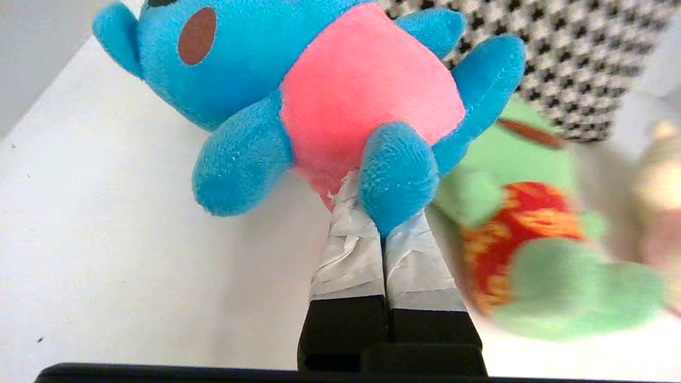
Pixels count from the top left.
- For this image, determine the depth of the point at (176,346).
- 0.160 metres
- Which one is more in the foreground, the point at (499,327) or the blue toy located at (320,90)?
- the blue toy located at (320,90)
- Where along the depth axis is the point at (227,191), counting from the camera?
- 0.122 metres
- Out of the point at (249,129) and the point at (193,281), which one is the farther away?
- the point at (193,281)
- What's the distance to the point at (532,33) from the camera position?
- 0.280 metres
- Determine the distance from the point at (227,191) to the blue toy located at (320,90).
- 0.050 metres
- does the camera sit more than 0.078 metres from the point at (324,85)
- yes
